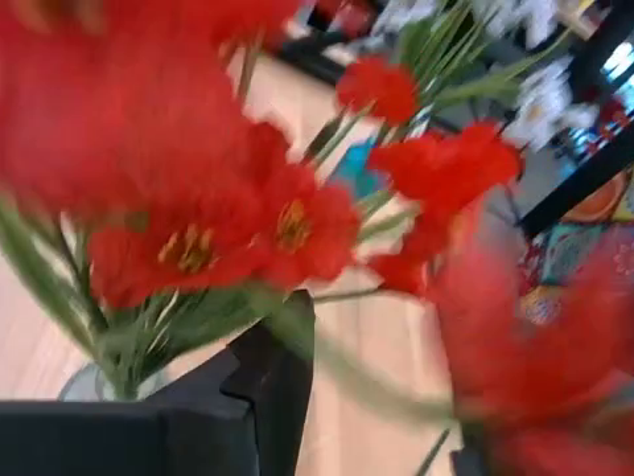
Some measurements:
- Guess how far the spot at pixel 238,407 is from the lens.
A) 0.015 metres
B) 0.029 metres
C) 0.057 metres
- C
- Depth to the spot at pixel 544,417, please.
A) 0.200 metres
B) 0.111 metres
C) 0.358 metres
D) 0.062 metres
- D
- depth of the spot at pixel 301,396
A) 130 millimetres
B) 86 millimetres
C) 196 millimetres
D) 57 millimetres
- B
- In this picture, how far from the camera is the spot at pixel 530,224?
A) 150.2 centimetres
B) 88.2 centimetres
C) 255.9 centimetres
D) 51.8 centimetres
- C
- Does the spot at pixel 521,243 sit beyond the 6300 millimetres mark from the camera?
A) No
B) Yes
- A
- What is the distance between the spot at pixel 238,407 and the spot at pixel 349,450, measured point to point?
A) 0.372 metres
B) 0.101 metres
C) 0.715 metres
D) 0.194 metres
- A
